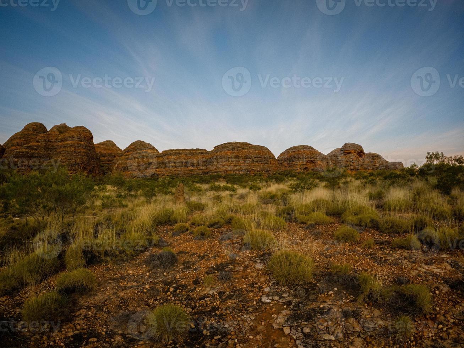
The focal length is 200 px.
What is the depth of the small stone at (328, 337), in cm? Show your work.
Edges: (320, 335), (334, 338)
Real span ~ 17.6 cm
Apparent span = sqrt((334 - 320)**2 + (338 - 335)**2) = 14 px
Distance = focal length * real span / apparent span = 200 * 17.6 / 14 = 251.4 cm
